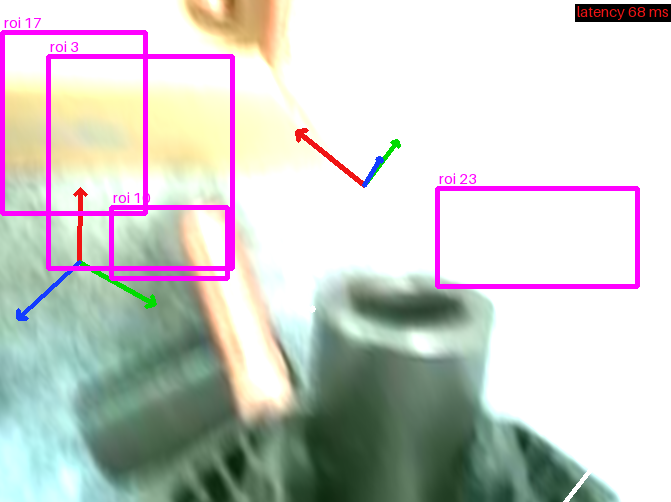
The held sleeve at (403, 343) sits 112 millimetres from the camera.
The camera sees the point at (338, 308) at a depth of 118 millimetres.
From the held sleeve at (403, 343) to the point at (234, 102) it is 72 millimetres.
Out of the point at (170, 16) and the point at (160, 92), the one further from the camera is the point at (170, 16).
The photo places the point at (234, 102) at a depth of 173 millimetres.
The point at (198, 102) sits 175 millimetres from the camera.
